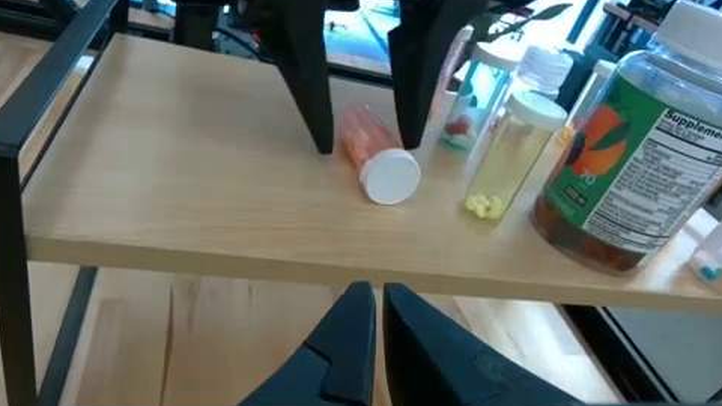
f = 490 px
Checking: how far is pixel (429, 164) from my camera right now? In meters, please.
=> The z-distance from the camera to pixel (429, 164) is 0.279 m.
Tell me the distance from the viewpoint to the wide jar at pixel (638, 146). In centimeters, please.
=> The distance between the lens and the wide jar at pixel (638, 146) is 20.8 cm.
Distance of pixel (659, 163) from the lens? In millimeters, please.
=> Along the camera's viewing axis, pixel (659, 163) is 207 mm out.
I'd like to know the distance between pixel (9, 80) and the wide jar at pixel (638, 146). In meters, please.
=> The distance from pixel (9, 80) to the wide jar at pixel (638, 146) is 0.560 m.
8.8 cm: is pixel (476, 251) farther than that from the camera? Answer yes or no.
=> yes
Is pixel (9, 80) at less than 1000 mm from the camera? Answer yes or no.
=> yes
